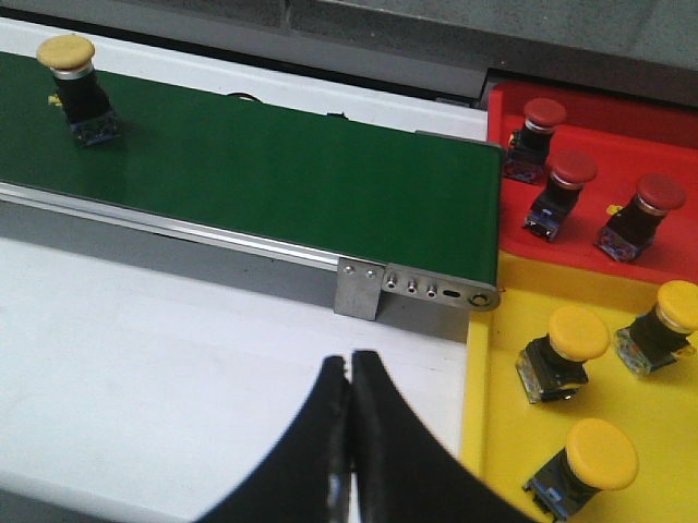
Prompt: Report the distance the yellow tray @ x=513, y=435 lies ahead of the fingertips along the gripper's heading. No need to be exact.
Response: 20 cm

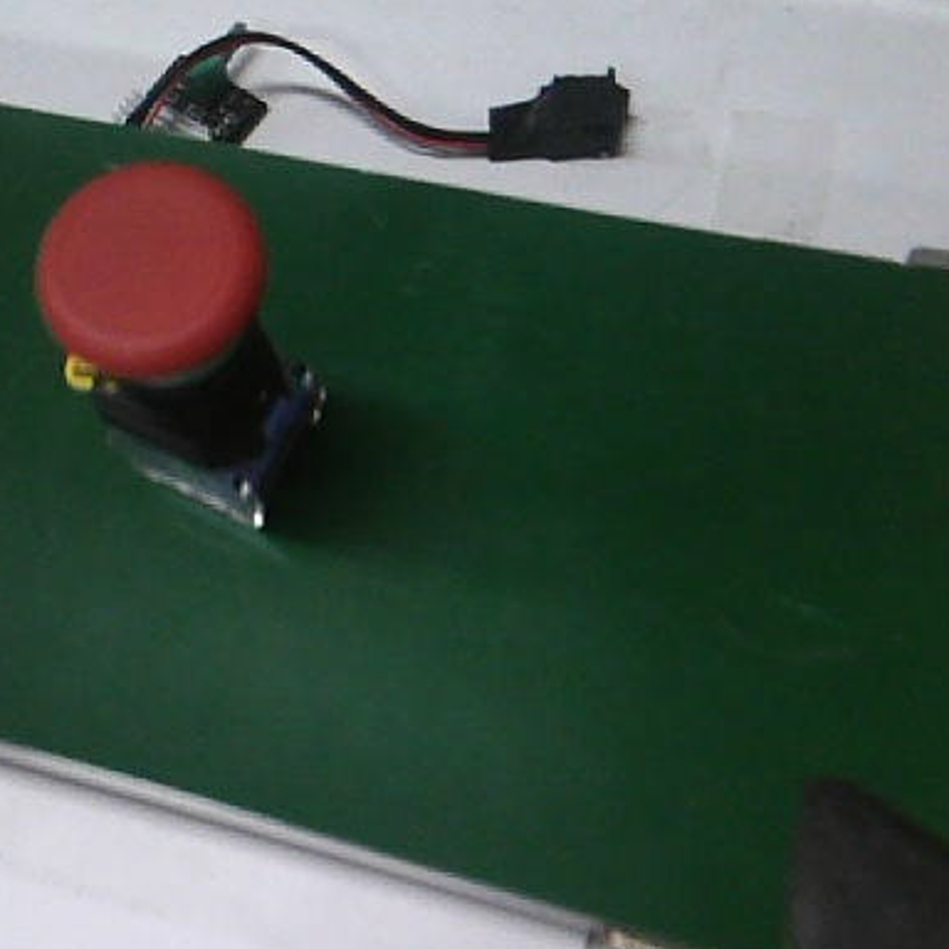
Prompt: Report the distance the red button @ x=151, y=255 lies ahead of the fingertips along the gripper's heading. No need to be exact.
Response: 9 cm

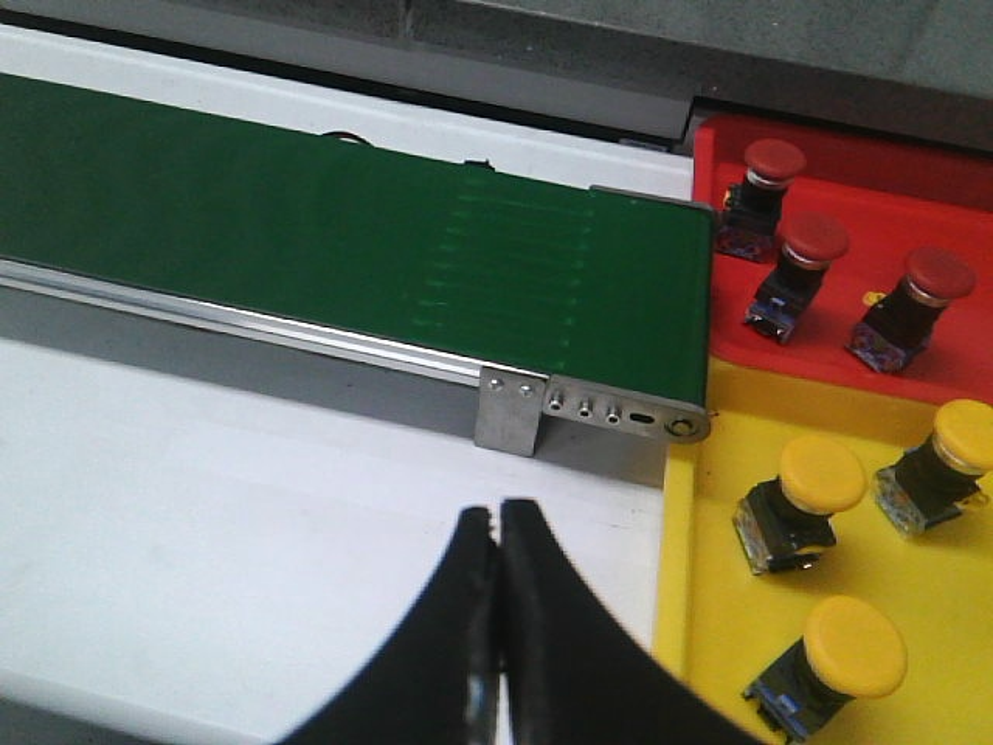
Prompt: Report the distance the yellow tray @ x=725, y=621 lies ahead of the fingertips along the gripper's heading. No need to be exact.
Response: 20 cm

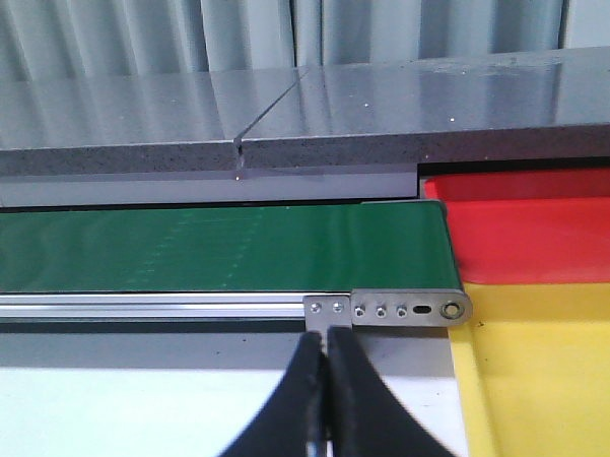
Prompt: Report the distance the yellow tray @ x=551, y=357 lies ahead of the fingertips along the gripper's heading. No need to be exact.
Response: 21 cm

